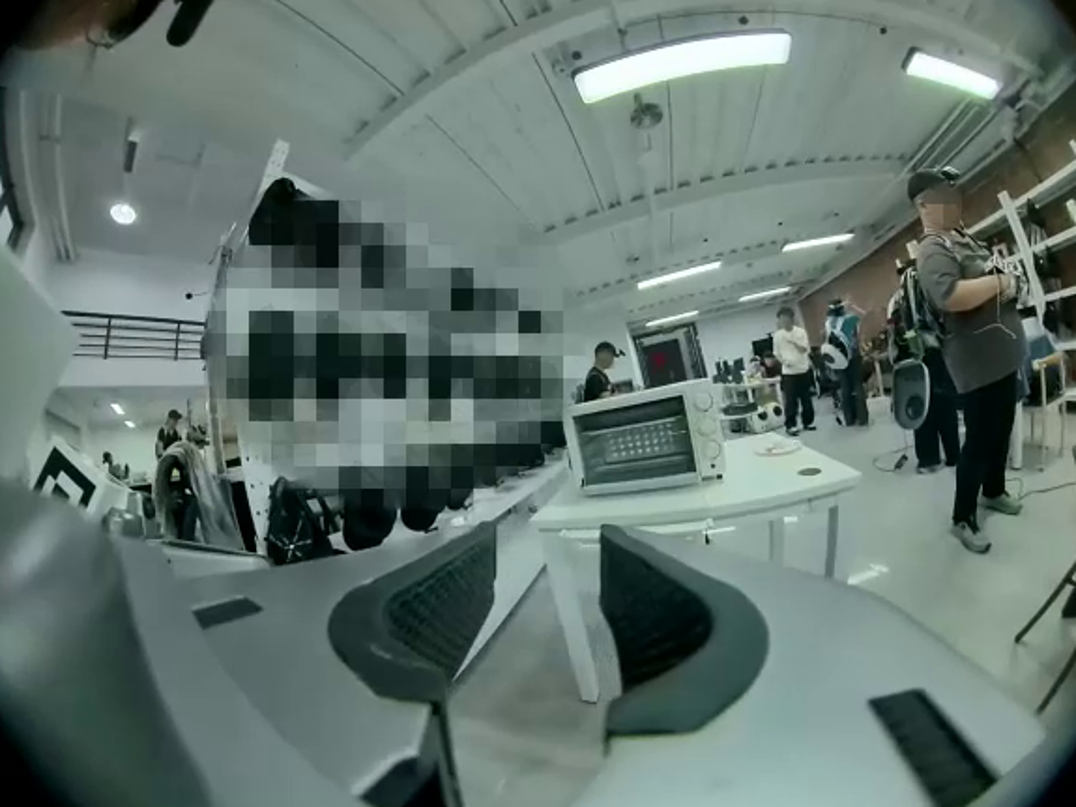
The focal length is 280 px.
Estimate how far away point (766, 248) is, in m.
3.458
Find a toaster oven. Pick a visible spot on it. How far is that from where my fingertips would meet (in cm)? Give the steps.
Where the fingertips would meet: pixel (523, 519), depth ~ 10.7 cm
Toaster oven: pixel (659, 437), depth ~ 72.0 cm
Forward = object depth - fingertip depth = 72.0 - 10.7 = 61.3 cm
Right of the fingertips ~ 32.7 cm
Down from the fingertips ~ 8.2 cm
Total distance = sqrt(forward**2 + right**2 + down**2) = sqrt(61.3**2 + 32.7**2 + 8.2**2) = 70.0 cm
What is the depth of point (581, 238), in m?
2.784
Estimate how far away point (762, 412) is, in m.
3.611
